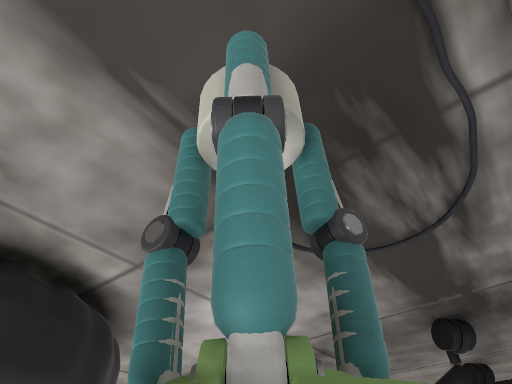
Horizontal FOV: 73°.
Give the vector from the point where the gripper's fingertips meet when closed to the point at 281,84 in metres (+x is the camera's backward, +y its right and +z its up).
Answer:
(0.008, 0.011, 0.015)

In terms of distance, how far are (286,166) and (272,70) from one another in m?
0.036

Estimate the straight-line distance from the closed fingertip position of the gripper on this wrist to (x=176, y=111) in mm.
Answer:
157

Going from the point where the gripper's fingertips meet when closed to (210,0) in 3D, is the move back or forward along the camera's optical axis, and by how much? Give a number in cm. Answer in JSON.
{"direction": "forward", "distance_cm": 8.1}

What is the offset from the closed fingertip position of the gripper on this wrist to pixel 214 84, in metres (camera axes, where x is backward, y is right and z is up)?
(0.007, -0.013, 0.015)

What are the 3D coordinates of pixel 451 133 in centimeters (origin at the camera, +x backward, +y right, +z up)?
(-30.0, 17.0, 5.1)

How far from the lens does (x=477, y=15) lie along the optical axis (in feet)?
0.742

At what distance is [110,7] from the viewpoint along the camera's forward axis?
21.2 cm

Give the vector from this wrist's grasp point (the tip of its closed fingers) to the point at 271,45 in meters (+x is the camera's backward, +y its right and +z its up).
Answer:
(-0.104, 0.013, 0.076)

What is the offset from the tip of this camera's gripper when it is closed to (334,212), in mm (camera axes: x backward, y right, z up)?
(16, 28, -30)

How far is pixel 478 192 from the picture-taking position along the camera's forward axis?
1.190ft

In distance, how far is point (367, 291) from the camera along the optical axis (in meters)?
0.101

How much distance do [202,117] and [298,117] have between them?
3.3 centimetres

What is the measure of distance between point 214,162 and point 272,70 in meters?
0.040

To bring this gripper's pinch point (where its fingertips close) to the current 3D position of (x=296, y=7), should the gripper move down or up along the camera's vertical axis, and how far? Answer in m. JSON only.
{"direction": "up", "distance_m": 0.093}

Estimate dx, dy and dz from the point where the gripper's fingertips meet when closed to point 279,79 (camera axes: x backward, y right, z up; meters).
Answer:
(0.007, 0.011, 0.017)

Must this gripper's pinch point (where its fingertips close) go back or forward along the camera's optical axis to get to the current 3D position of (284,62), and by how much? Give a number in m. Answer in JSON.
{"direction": "forward", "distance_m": 0.113}

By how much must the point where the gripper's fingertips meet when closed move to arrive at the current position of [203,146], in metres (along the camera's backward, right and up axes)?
(0.005, -0.017, -0.007)

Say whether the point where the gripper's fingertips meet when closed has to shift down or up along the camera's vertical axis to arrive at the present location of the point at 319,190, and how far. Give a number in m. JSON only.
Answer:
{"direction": "down", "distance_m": 0.023}

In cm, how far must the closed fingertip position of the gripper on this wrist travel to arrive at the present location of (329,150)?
19.1
